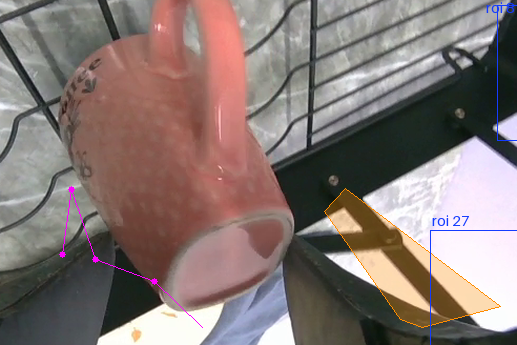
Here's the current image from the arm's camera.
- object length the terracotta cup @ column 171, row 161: 0.098 meters.
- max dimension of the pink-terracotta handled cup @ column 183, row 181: 0.098 meters.
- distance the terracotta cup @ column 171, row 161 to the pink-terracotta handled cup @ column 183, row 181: 0.008 meters.
